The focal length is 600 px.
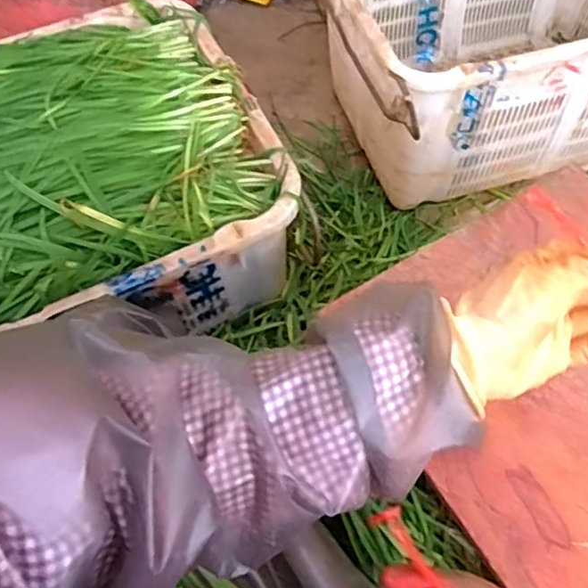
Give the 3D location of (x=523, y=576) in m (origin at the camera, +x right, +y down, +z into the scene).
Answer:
(0.205, 0.251, 0.535)

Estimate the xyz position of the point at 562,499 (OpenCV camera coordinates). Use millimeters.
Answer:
(255, 194, 563)

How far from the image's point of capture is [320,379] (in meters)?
0.343

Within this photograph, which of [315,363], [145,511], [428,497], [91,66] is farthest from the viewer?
[91,66]

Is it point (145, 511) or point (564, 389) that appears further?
point (564, 389)

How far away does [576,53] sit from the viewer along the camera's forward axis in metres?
0.874

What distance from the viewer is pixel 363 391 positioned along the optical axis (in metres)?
0.327

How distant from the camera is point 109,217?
26.08 inches

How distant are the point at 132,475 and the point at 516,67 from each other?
78.9 centimetres

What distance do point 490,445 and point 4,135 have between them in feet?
2.101

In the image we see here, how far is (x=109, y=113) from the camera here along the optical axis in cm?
73.9

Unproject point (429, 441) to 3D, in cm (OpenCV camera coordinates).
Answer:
(7.1, 7.6, 31.2)

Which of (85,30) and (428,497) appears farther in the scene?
(85,30)

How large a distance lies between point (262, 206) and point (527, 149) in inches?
24.09

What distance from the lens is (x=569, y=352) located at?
37.2 cm

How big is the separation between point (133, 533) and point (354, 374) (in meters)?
0.139

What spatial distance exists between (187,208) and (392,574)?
0.462m

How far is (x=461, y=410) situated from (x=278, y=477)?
0.101 meters

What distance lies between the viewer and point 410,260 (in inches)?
26.22

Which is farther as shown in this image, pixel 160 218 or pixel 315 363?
pixel 160 218

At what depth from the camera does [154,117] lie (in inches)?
29.54

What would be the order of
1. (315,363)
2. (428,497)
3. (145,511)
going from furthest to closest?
1. (428,497)
2. (315,363)
3. (145,511)

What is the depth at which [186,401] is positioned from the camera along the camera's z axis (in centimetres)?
34.2
